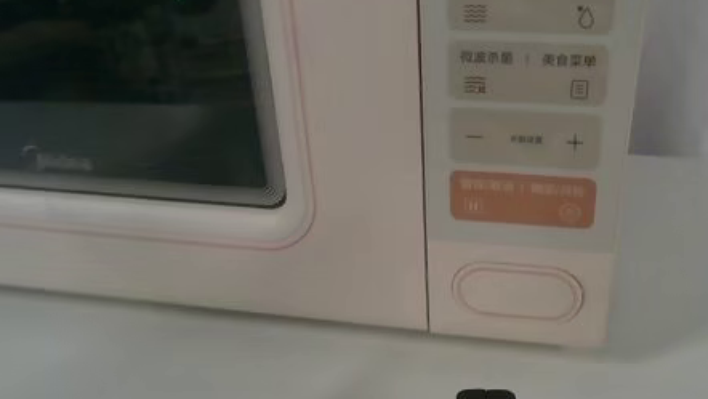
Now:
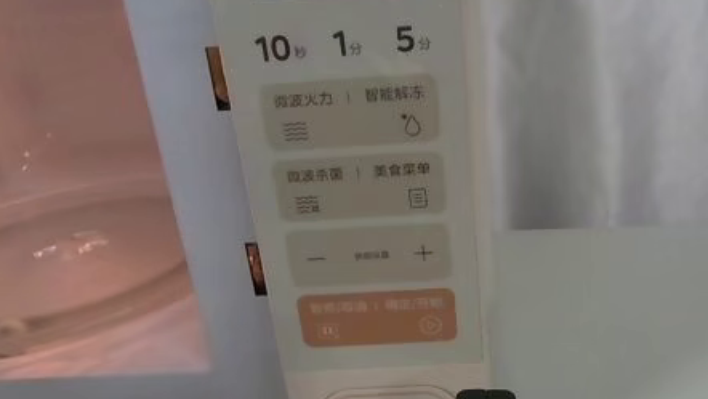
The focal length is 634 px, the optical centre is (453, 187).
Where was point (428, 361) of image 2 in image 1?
[561, 245]
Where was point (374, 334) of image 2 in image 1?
[515, 213]
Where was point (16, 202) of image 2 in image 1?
hidden
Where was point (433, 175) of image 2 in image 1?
[598, 68]
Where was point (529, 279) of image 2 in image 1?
[636, 199]
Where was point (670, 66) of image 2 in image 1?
out of view
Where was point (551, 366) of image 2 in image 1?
[657, 277]
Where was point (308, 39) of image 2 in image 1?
out of view
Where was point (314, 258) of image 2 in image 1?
[473, 137]
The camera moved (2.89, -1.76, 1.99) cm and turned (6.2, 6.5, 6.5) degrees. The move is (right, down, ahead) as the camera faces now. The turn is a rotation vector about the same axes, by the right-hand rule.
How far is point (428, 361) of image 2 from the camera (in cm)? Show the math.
Same point in image 1: (561, 245)
Lens distortion: small
With the camera's turn undone = (561, 245) rotated by (-6.2, -6.5, -6.5) degrees = (499, 305)
Disparity in x = 499 - 428 = 71 px
Pixels from centre = 499 - 453 = 46 px
Depth = (focal length × move right - pixels from centre × move ahead) / disparity = (634 × 2.89 - 46 × 1.99) / 71 = (1832.26 - 91.54) / 71 = 1740.72 / 71 = 24.5 cm
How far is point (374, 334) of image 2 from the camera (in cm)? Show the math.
Same point in image 1: (515, 213)
Lens distortion: small
With the camera's turn undone = (515, 213) rotated by (-6.2, -6.5, -6.5) degrees = (450, 279)
Disparity in x = 450 - 374 = 76 px
Pixels from centre = 450 - 453 = -3 px
Depth = (focal length × move right - pixels from centre × move ahead) / disparity = (634 × 2.89 - (-3) × 1.99) / 76 = (1832.26 - (-5.97)) / 76 = 1838.23 / 76 = 24.2 cm
